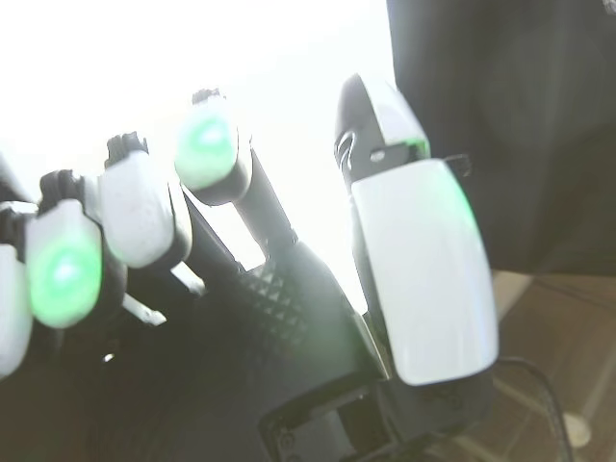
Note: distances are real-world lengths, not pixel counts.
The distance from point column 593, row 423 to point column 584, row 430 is 0.06 m.
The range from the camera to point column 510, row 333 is 1.97 m.
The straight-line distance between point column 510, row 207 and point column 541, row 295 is 1.62 m.
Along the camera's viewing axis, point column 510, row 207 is 0.78 m out.
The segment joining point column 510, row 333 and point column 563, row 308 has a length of 0.42 m.
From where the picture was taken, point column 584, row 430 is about 1.62 m away.
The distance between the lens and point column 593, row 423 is 1.62 m.
